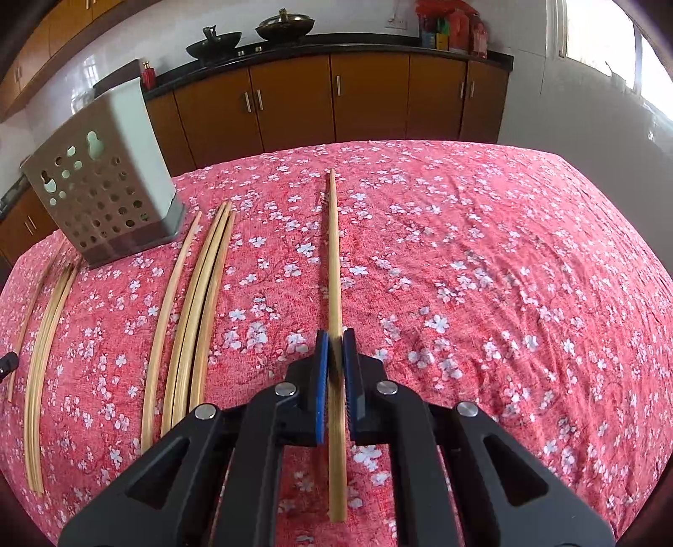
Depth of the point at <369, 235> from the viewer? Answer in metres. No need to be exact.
Maybe 0.19 m.
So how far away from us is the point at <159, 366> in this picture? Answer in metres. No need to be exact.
0.12 m or so.
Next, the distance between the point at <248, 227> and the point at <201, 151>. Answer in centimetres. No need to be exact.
approx 128 cm
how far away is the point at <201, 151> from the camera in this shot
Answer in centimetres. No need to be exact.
About 113 cm.
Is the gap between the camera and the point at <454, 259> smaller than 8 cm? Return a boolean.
false
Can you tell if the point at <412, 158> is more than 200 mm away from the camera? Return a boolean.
true
